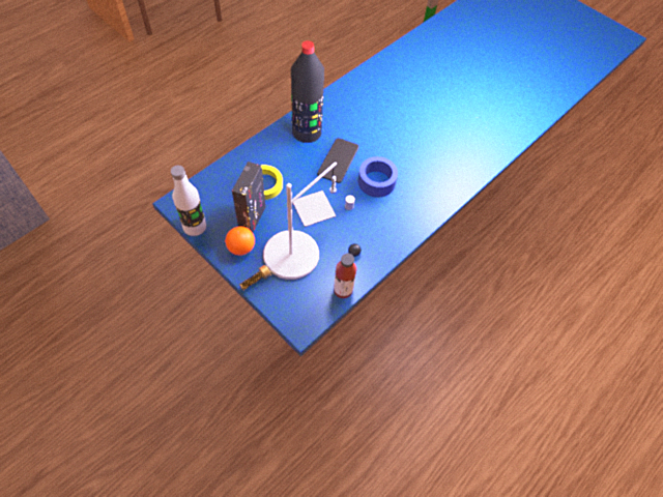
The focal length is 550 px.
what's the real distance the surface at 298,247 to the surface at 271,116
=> roughly 1.42 meters
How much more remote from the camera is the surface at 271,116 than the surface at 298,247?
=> roughly 1.25 meters
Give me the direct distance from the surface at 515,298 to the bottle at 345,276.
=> roughly 1.19 meters
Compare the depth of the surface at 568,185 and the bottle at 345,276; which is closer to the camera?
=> the bottle at 345,276
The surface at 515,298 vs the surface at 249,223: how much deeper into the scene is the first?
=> roughly 0.82 meters
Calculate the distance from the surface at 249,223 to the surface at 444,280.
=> roughly 1.10 meters
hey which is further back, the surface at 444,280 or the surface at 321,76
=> the surface at 444,280
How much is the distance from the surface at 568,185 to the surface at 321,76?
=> roughly 1.58 meters
